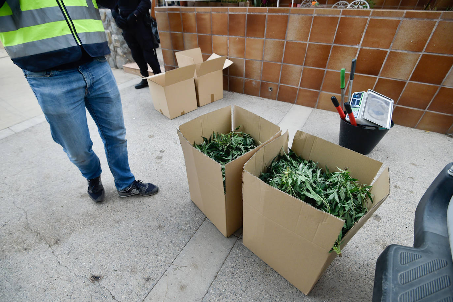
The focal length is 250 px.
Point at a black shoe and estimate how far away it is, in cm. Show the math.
Location: (139, 189)
Endpoints: (117, 191), (158, 187)
Span in the image = √((158 - 117)² + (191 - 187)²) = 41 px
Real span ≈ 27.9 cm
Depth = focal length · real span / span in the image = 250 · 27.9 / 41 = 170.1 cm
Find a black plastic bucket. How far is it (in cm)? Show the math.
Location: (360, 136)
Endpoints: (339, 136), (383, 136)
Span in the image = 383 - 339 = 44 px
Real span ≈ 33.0 cm
Depth = focal length · real span / span in the image = 250 · 33.0 / 44 = 187.5 cm
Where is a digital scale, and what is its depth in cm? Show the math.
Location: (371, 109)
Endpoints: (349, 100), (391, 116)
Span in the image = √((391 - 349)² + (116 - 100)²) = 45 px
Real span ≈ 33.2 cm
Depth = focal length · real span / span in the image = 250 · 33.2 / 45 = 184.4 cm
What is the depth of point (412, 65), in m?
2.146
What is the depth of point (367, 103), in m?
1.914
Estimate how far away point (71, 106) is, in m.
1.298
